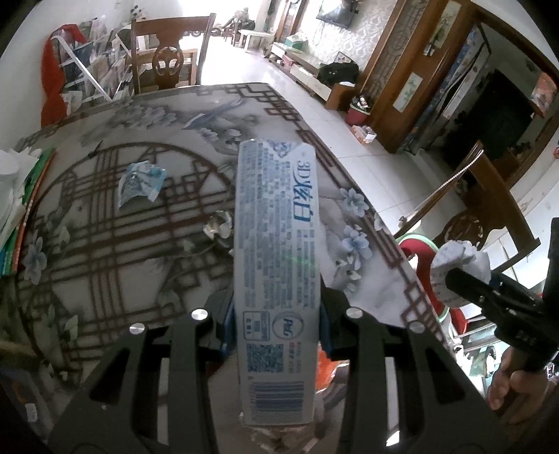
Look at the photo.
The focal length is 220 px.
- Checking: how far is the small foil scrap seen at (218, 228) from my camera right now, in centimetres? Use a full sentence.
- Seen from the camera, the small foil scrap seen at (218, 228) lies at a depth of 25.2 centimetres.
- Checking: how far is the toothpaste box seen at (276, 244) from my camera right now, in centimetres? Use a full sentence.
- Seen from the camera, the toothpaste box seen at (276, 244) lies at a depth of 9.0 centimetres.
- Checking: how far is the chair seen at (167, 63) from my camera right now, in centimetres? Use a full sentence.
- Seen from the camera, the chair seen at (167, 63) lies at a depth of 73.3 centimetres.
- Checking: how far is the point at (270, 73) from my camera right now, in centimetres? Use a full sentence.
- Seen from the camera, the point at (270, 73) lies at a depth of 265.7 centimetres.
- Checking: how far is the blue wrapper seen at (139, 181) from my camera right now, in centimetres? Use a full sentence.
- Seen from the camera, the blue wrapper seen at (139, 181) lies at a depth of 25.3 centimetres.
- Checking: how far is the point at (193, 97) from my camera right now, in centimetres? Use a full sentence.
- Seen from the camera, the point at (193, 97) lies at a depth of 45.7 centimetres.
